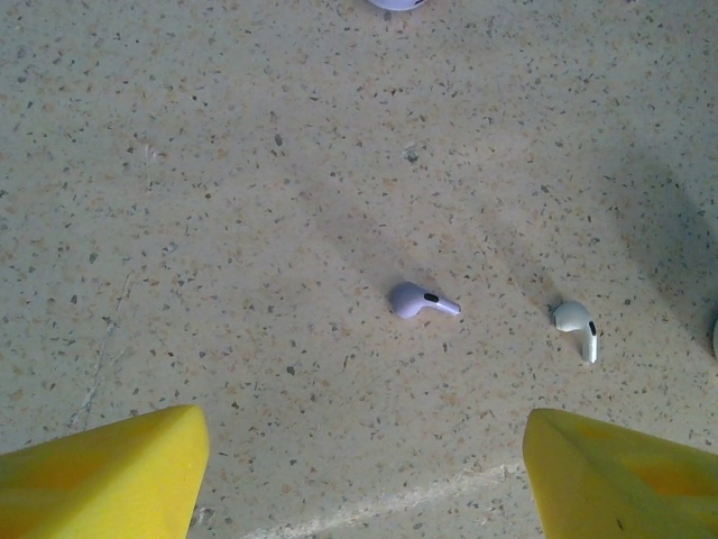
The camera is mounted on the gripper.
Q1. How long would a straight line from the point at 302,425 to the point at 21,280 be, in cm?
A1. Straight line: 13.2 centimeters.

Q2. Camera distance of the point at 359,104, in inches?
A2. 8.3 inches, roughly.

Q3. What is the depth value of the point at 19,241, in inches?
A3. Somewhere near 7.1 inches.

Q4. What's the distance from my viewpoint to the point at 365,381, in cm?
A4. Close to 20.1 centimeters.

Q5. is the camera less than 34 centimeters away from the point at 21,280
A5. Yes.

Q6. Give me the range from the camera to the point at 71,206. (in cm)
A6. It's roughly 18.4 centimeters from the lens.

